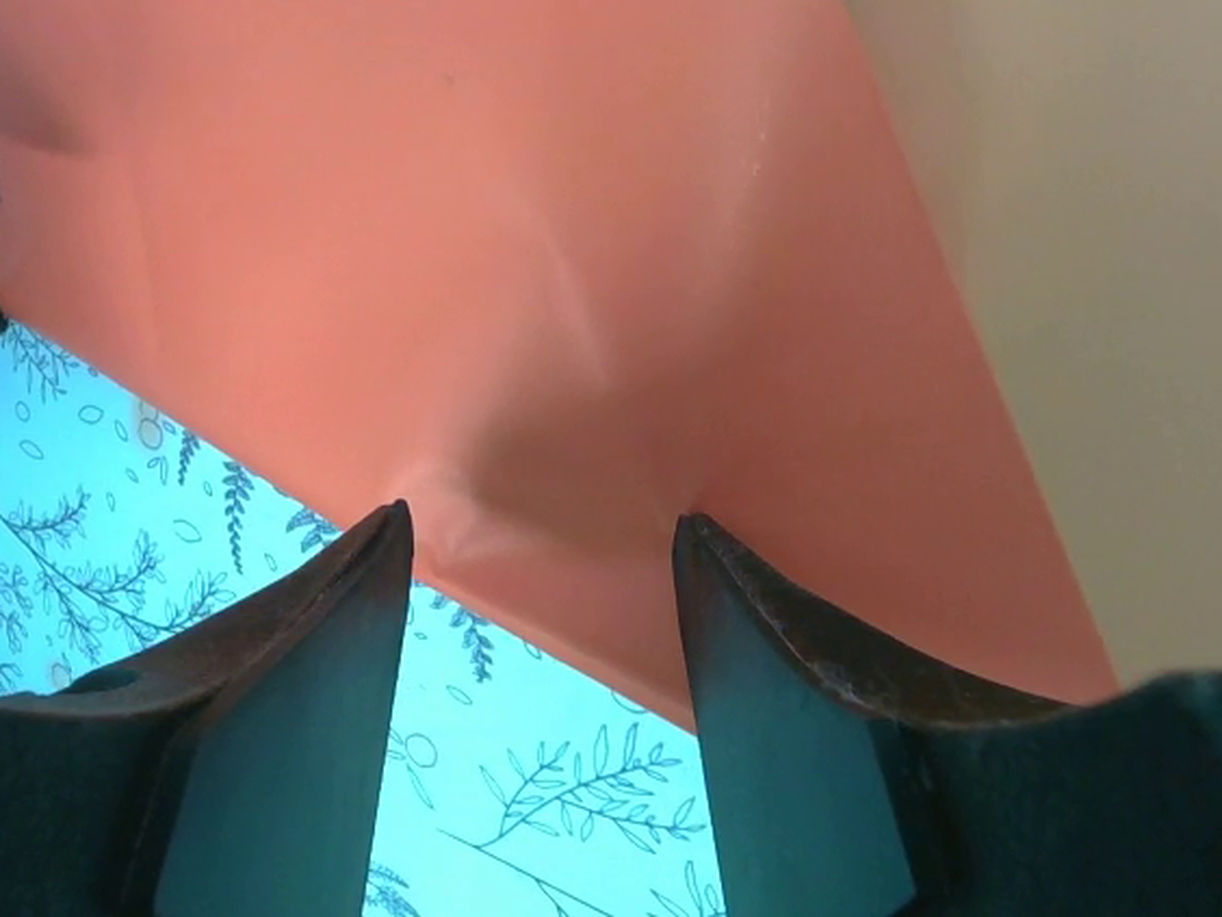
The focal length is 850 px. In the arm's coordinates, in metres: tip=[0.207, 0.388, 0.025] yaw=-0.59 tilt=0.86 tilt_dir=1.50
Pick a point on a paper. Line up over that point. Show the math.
Paper: pixel (508, 191)
Where the gripper would land: (578, 516)
Error right in the picture ≈ -0.013 m
Error up in the picture ≈ 0.060 m
Picture right, in the arm's axes = (cos(yaw), sin(yaw)) = (cos(-0.59), sin(-0.59)) = (0.831, -0.556)
Picture up, in the arm's axes = (-sin(yaw), cos(yaw)) = (0.556, 0.831)
Move = error right × picture right + error up × picture up = -0.013 × (0.831, -0.556) + 0.060 × (0.556, 0.831) = (0.023, 0.057) m
Goal = tip + move = (0.207, 0.388) + (0.023, 0.057) = (0.230, 0.445) m
Length of the move = √(0.023² + 0.057²) = 0.061 m
Lined up to begin with (within 0.02 m)? 0.061 ≥ 0.02, so no
